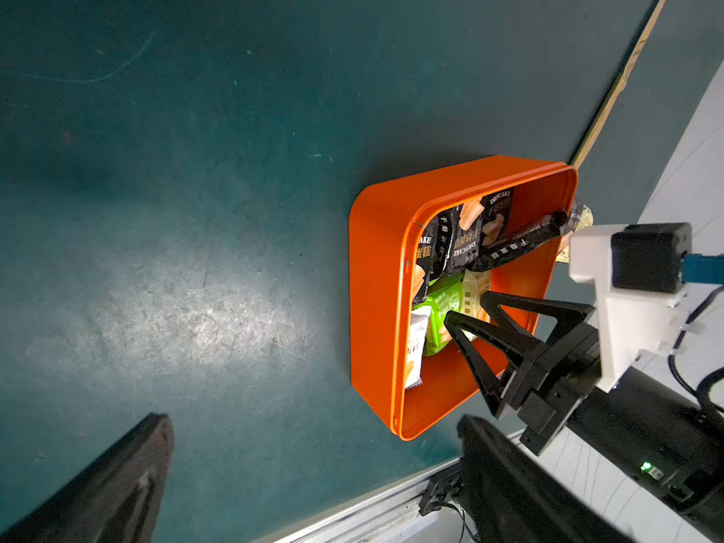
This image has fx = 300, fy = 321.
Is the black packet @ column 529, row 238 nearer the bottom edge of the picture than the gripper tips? Nope.
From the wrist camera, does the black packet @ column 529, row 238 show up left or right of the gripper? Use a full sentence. The lateral correction needed for the black packet @ column 529, row 238 is to the right.
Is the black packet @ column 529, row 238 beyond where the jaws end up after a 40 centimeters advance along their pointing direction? Nope.
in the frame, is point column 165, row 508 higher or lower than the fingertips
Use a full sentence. In the frame, point column 165, row 508 appears lower than the fingertips.
